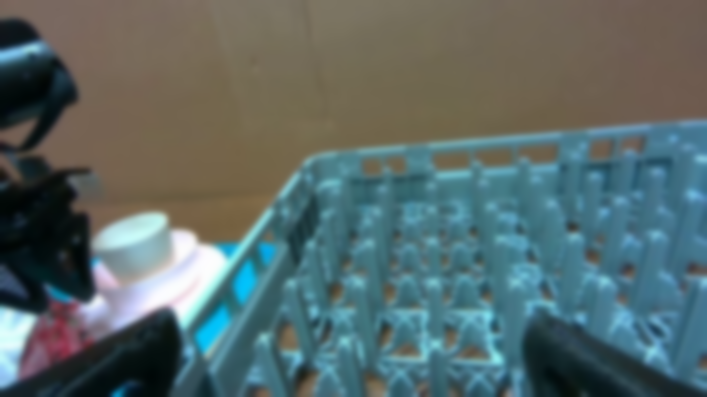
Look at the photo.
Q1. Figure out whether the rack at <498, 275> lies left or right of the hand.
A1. right

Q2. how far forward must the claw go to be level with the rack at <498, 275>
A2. ~0.168 m

